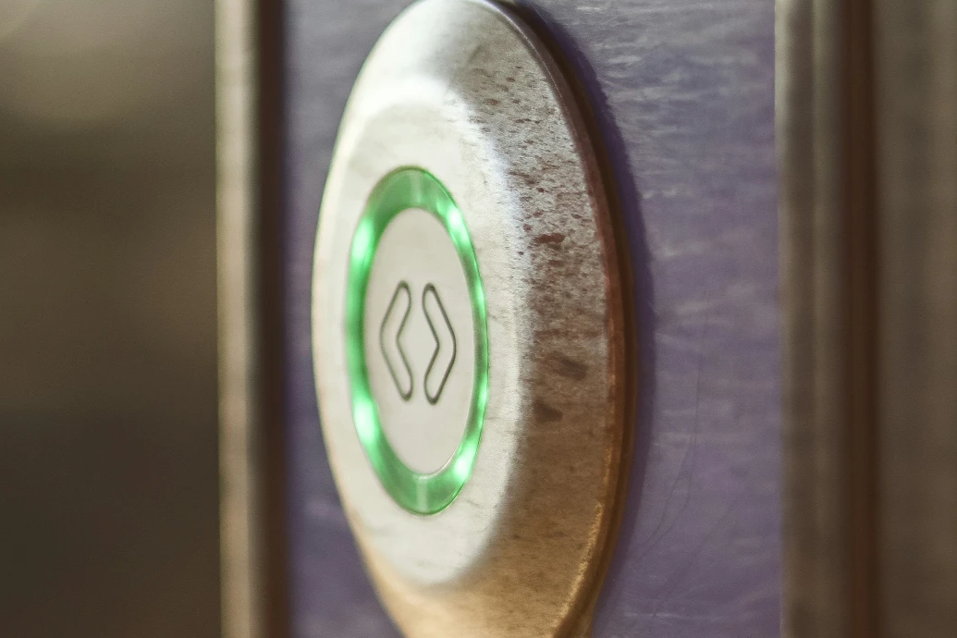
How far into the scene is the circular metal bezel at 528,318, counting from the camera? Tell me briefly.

The distance between the lens and the circular metal bezel at 528,318 is 276 millimeters.

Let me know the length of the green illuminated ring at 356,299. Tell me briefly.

The real-world length of the green illuminated ring at 356,299 comes to approximately 41 millimeters.

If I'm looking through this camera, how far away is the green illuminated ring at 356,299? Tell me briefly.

Looking through the camera, the green illuminated ring at 356,299 is about 305 millimeters away.

